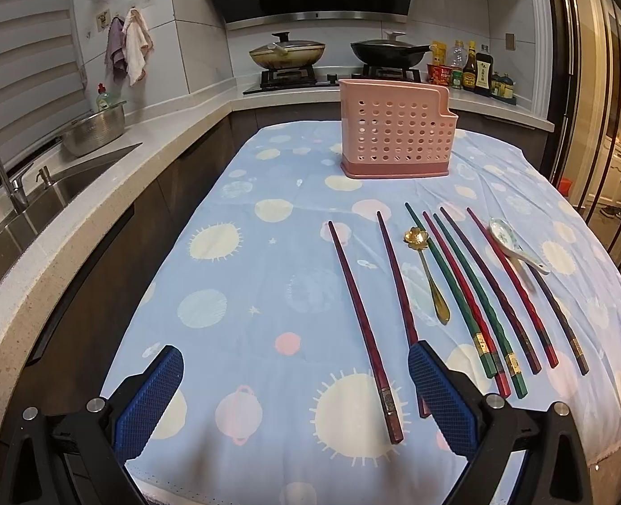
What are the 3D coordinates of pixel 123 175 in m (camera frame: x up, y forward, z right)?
(0.132, 0.367, -0.304)

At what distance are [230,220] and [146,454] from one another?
0.912 ft

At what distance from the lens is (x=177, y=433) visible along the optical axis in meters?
0.147

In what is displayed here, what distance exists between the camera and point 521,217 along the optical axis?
12.64 inches

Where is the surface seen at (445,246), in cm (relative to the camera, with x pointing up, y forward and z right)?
(0.8, 27.7, 14.8)

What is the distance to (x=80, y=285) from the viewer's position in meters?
0.255

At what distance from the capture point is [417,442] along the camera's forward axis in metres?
0.139

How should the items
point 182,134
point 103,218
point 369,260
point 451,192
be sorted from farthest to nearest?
point 182,134 > point 451,192 > point 103,218 > point 369,260

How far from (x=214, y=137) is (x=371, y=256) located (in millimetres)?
663

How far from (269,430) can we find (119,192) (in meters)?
0.380

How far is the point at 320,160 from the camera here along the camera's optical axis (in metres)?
0.459

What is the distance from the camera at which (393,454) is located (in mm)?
135

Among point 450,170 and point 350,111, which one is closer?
point 350,111

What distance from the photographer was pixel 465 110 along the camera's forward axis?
0.786 meters

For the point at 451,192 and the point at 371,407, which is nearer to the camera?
the point at 371,407

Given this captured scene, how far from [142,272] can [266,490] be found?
419 millimetres

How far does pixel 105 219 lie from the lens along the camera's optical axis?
1.006 ft

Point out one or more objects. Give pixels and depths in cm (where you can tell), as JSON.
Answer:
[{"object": "pink perforated utensil holder", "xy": [398, 134], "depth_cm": 36.3}, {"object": "steel sink", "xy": [24, 223]}, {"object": "white ceramic spoon", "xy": [512, 244], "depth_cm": 27.6}, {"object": "gold flower spoon", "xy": [427, 270], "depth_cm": 25.6}]
